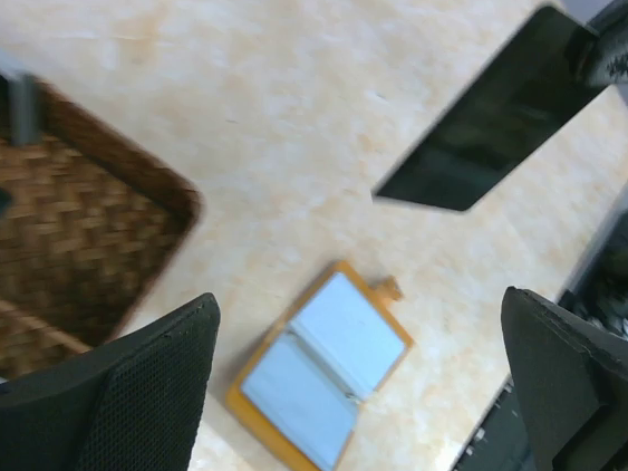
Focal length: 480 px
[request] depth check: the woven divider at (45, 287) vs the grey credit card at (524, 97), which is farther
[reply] The woven divider
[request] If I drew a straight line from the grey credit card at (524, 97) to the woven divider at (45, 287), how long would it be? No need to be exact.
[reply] 312 millimeters
